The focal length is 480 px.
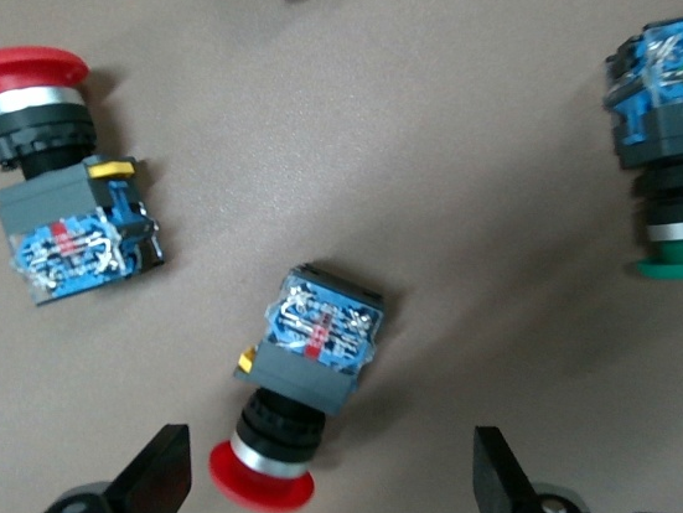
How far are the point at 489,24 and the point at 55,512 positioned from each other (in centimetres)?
18.6

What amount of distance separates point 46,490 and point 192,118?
16.0 cm

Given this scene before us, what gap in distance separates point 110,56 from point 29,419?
144 millimetres

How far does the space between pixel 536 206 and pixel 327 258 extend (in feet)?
0.26

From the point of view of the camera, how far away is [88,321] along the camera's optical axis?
0.619ft

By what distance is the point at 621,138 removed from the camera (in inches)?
6.26

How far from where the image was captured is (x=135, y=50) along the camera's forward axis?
17.5 centimetres

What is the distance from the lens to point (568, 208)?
0.554 feet

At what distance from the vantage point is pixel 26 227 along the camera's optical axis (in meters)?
0.16

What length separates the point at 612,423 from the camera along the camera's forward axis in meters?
0.18

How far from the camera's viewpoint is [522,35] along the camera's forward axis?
0.537 ft

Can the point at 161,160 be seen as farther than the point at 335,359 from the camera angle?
Yes

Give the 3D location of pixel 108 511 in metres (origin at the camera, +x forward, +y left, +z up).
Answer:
(0.106, 0.051, -0.055)

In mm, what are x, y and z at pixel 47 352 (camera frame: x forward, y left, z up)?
(191, 114, -37)

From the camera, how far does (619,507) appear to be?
0.587 ft

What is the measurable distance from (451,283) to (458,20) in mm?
93

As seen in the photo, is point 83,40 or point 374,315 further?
point 83,40

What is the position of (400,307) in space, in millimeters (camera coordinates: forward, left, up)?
(178, -22, -19)

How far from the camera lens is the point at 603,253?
0.17 metres

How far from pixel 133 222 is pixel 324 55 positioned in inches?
3.50
